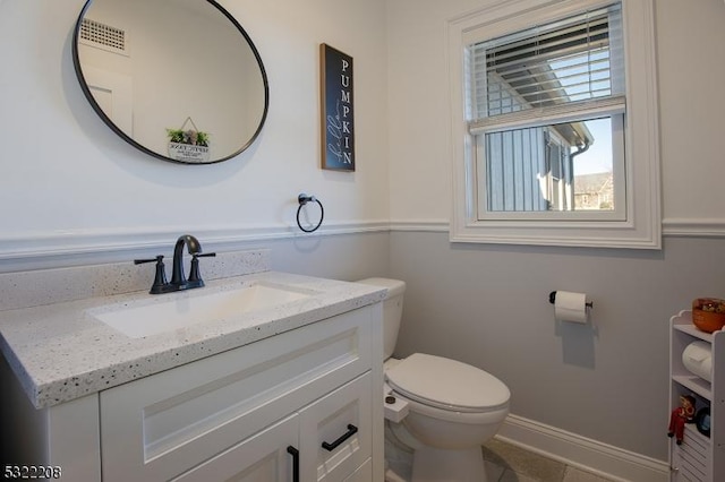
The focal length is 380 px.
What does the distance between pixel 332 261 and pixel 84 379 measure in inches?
50.7

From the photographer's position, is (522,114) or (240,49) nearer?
(240,49)

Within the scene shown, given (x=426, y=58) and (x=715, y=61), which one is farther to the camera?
(x=426, y=58)

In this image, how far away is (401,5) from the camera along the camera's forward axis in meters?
2.07

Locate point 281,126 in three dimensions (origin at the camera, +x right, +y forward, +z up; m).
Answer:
(-0.33, 1.53, 0.47)

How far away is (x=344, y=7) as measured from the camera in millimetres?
1853

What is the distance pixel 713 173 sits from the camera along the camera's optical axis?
1348 mm

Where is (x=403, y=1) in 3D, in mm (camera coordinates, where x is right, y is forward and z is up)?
(227, 2064, 1316)

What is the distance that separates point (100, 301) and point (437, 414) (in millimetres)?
1098

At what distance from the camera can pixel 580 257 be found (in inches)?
63.7

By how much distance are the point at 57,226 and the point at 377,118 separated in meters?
1.54

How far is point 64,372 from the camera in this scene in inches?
20.2

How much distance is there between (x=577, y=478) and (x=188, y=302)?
1707mm

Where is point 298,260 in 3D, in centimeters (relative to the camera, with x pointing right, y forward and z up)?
(-27, 160, -8)

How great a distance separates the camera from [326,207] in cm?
174

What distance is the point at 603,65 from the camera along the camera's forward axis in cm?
160

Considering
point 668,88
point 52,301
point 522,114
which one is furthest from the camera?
point 522,114

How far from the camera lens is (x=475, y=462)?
144 centimetres

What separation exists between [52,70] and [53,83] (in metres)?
0.03

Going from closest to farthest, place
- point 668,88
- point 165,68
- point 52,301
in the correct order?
point 52,301 → point 165,68 → point 668,88

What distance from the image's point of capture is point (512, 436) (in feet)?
5.99

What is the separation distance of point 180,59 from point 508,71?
147 centimetres
